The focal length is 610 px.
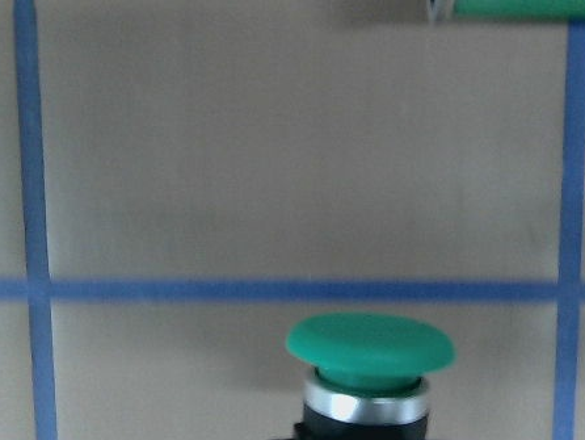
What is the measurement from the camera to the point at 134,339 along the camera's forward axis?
27.9 cm

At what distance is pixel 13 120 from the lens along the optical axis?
275 millimetres

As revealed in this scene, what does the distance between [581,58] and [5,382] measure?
296 mm

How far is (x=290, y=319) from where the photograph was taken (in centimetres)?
27.6

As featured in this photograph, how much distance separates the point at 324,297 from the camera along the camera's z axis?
274 mm

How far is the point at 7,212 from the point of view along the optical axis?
27.8 centimetres

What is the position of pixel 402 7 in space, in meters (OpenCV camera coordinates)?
(0.047, -0.091, 0.264)

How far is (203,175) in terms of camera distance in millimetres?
273

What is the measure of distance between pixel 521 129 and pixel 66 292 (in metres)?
0.216

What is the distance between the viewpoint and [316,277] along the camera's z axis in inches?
10.78

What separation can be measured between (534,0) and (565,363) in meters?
0.162

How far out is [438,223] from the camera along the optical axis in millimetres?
270

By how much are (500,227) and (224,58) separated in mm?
143

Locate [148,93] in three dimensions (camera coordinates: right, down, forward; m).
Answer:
(-0.063, -0.055, 0.272)

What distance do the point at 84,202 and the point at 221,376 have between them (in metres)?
0.100

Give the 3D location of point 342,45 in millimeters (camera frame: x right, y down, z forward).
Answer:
(22, -76, 267)

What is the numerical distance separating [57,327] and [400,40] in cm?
20.1

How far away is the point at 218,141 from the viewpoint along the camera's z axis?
0.272 m
